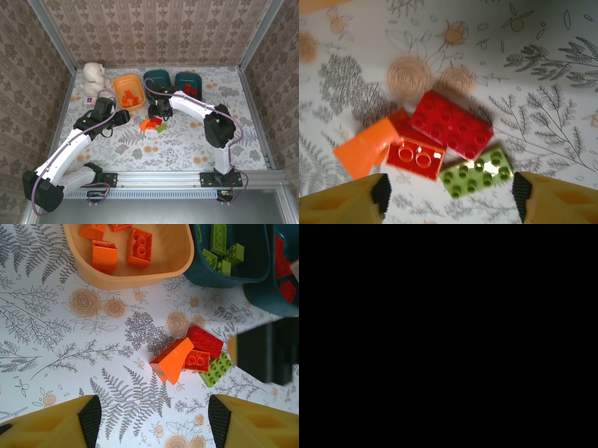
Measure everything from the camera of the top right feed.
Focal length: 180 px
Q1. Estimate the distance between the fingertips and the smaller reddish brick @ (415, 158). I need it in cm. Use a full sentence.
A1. The smaller reddish brick @ (415, 158) is located 7.1 centimeters from the end effector's fingertips.

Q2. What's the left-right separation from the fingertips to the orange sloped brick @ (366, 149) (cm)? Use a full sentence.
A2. I need to move sideways to line up with the orange sloped brick @ (366, 149), and the move is 6.9 centimeters to the left.

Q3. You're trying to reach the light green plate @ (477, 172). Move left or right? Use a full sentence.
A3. The lateral correction needed for the light green plate @ (477, 172) is to the right.

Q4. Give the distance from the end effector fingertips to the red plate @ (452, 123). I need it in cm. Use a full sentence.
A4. Right now, the red plate @ (452, 123) is 5.7 centimeters from the gripper tips.

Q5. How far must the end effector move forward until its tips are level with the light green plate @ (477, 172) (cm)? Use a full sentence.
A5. The axial distance from the jaws to the light green plate @ (477, 172) is 5.4 centimeters.

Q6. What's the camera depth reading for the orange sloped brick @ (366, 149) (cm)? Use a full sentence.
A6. The depth of the orange sloped brick @ (366, 149) is 14.8 centimeters.

